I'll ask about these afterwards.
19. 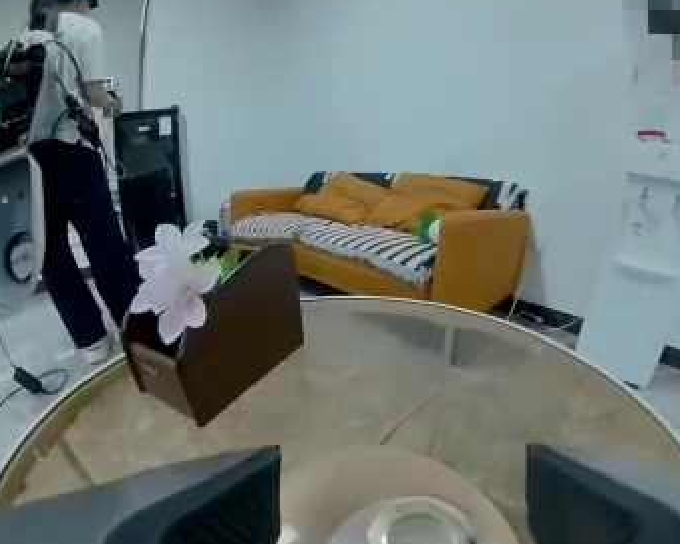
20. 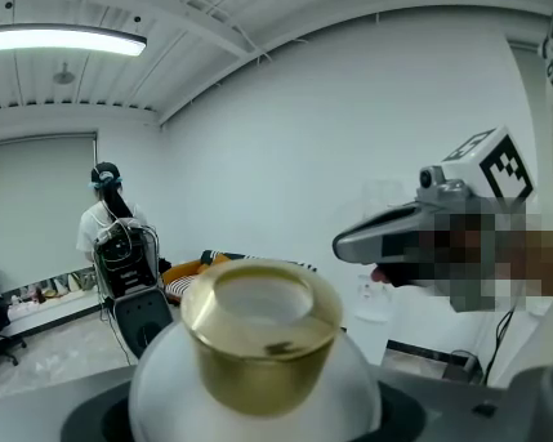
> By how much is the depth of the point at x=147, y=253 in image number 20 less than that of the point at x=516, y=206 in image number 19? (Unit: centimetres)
32 centimetres
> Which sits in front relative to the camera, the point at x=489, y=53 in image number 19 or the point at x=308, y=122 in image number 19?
the point at x=489, y=53 in image number 19
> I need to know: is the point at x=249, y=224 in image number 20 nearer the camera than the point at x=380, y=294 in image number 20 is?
nope
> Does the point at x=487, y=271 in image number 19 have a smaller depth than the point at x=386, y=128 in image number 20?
yep
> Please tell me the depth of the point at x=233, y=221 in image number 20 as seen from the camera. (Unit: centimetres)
233 centimetres
